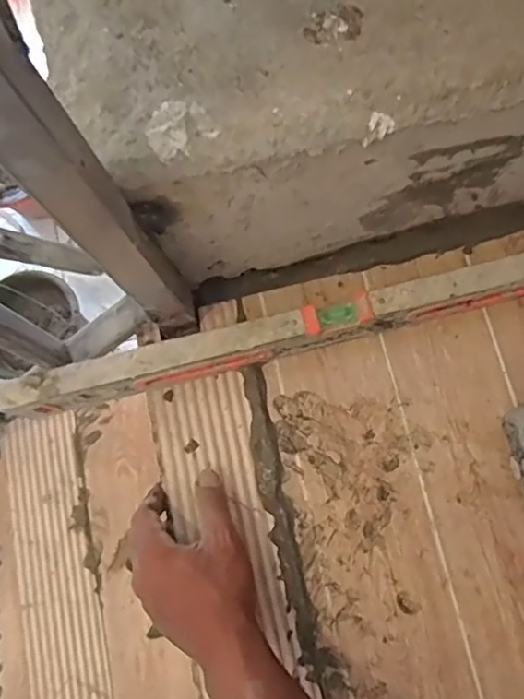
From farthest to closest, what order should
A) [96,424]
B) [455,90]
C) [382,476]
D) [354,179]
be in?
[96,424]
[382,476]
[354,179]
[455,90]

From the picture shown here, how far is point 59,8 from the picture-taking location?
1.395 feet

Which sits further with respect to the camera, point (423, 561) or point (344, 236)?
point (344, 236)

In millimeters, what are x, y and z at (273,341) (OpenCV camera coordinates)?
(12, -7, 502)

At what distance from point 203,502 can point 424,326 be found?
25.4 centimetres

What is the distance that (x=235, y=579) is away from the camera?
0.454 meters

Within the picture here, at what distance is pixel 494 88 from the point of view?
1.235ft

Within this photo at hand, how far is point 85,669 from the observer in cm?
73.9

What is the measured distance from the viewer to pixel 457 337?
1.768ft

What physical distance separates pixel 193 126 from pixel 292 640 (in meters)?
0.407

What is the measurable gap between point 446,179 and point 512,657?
399 mm

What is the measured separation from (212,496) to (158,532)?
0.050 metres

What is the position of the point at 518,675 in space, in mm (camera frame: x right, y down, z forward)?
(210, 266, 468)

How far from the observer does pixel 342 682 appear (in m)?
0.485

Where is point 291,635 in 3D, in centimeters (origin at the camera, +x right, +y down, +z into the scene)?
(2.8, 23.8, 49.9)

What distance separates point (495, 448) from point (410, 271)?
18.3 cm

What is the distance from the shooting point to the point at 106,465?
80.1cm

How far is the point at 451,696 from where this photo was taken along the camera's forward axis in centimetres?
46.8

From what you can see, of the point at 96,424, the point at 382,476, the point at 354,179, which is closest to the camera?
the point at 354,179

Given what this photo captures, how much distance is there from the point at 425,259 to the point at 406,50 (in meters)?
0.222

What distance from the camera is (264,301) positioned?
0.569 m

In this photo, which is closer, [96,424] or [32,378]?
[32,378]

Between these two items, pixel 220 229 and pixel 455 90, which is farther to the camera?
pixel 220 229
